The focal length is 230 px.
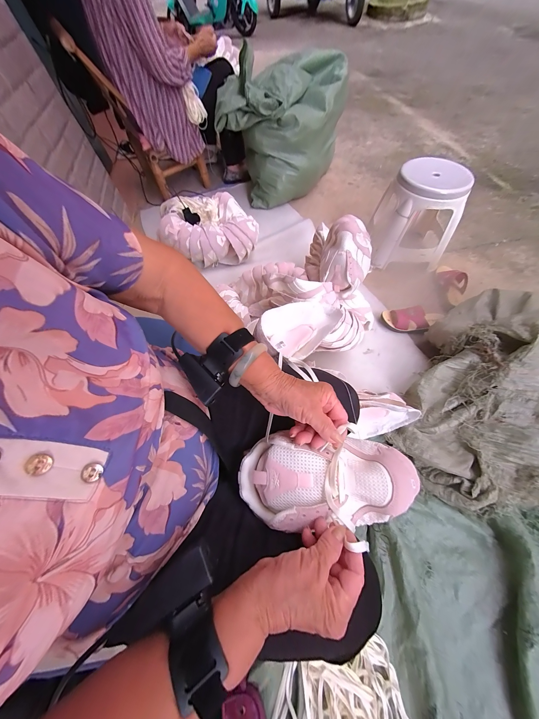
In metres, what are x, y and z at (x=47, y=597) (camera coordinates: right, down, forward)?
(-0.132, 0.141, 0.138)

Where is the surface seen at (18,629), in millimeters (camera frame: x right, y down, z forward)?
(-136, 146, 126)

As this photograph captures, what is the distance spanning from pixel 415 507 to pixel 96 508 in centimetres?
70.5

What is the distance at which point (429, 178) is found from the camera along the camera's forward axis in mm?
819

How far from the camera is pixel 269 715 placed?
459 millimetres

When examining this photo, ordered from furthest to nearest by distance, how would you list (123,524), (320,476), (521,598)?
(521,598) > (320,476) > (123,524)

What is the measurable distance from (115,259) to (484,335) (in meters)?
0.843

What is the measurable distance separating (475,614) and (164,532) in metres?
0.735

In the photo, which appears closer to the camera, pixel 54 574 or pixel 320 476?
pixel 54 574

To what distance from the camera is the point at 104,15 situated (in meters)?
0.784

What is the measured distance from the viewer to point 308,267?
33.01 inches

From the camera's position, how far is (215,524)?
30.1 cm

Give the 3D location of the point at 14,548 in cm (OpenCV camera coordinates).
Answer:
(-14.6, 10.8, 13.2)

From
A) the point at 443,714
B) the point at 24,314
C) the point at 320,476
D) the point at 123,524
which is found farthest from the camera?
the point at 443,714

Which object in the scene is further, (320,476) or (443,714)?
(443,714)

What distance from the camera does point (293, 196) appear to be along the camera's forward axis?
1.250 m

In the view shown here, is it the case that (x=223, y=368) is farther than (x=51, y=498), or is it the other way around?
(x=223, y=368)

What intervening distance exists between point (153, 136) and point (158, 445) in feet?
4.690

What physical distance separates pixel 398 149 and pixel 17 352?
2204 mm

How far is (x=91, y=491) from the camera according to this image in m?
0.163

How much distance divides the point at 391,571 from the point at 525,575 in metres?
0.279

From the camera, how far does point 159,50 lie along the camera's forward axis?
83.9cm

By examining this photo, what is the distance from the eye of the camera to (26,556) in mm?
133
